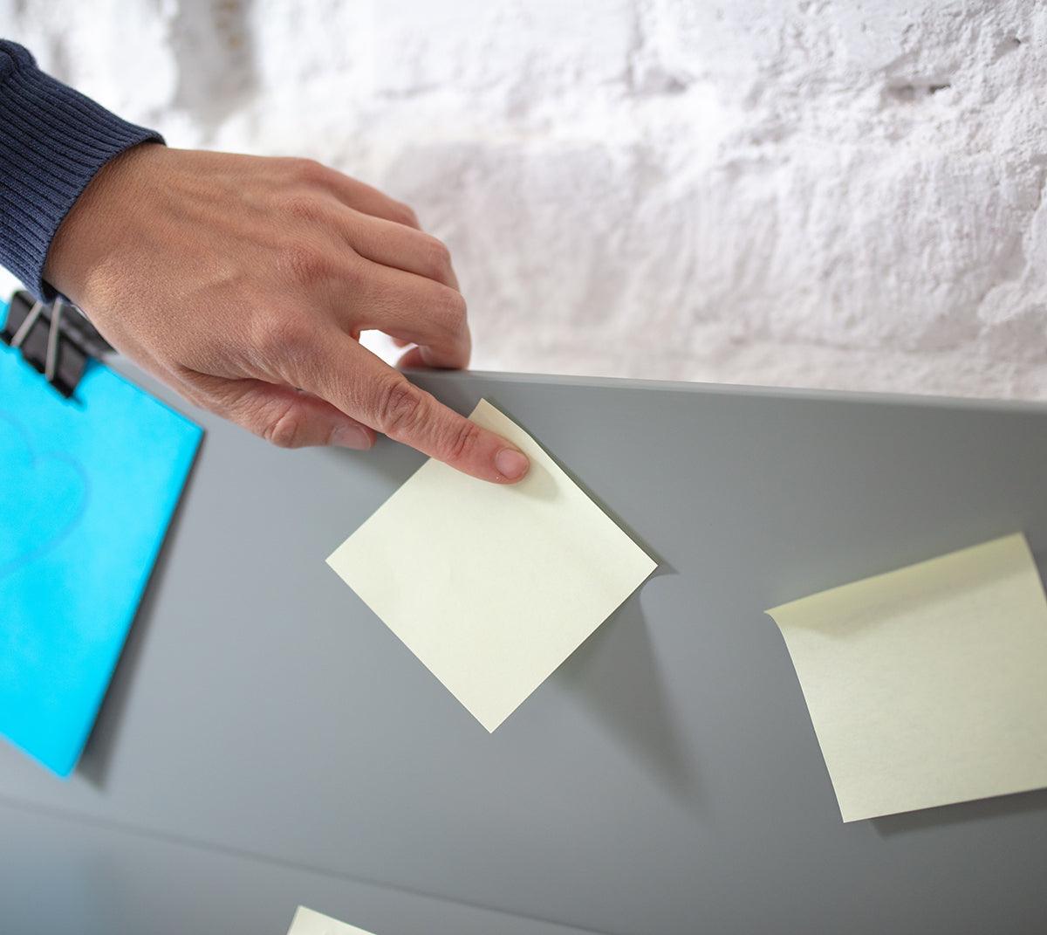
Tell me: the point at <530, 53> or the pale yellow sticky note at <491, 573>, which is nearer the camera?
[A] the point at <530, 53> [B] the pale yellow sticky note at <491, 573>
B
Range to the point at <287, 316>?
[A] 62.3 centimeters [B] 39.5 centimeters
B
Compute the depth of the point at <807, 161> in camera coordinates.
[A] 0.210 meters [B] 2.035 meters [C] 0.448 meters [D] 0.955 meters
C
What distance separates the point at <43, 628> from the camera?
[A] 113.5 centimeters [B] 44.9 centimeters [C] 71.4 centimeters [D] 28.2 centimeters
B
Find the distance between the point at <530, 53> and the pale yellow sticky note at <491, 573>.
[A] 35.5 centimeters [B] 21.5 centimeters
B
